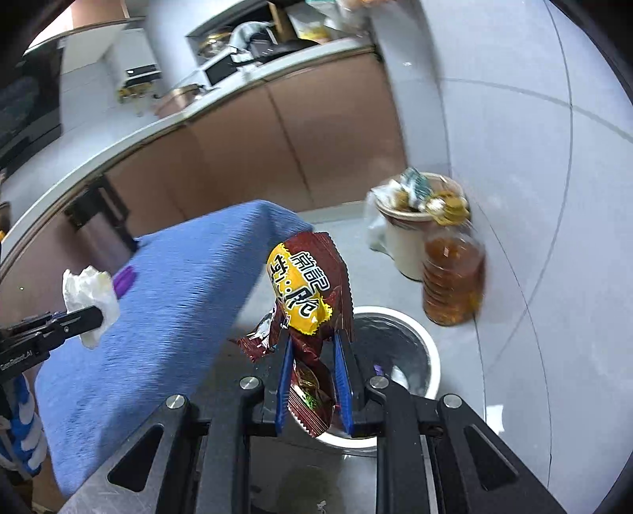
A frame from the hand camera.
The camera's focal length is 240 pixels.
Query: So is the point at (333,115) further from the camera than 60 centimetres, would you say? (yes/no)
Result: yes
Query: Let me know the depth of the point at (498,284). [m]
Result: 0.410 metres
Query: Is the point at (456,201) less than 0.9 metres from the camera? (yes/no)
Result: yes
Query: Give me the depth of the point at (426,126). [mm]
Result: 609 millimetres
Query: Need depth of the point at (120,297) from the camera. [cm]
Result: 36.9 centimetres
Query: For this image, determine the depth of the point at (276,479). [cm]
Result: 43.3 centimetres
